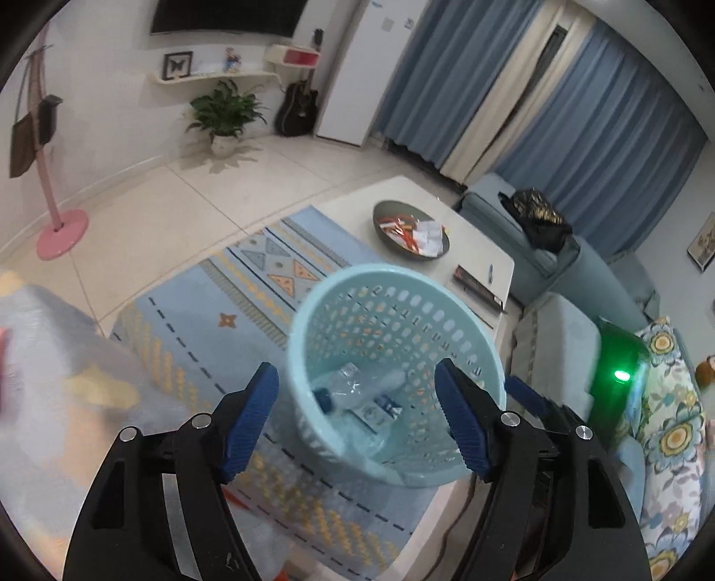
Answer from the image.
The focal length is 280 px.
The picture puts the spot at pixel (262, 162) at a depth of 163.8 cm.
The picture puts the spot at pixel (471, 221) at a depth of 147.6 cm.
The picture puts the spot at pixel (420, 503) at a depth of 39.1 cm.
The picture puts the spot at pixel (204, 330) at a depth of 46.5 cm.
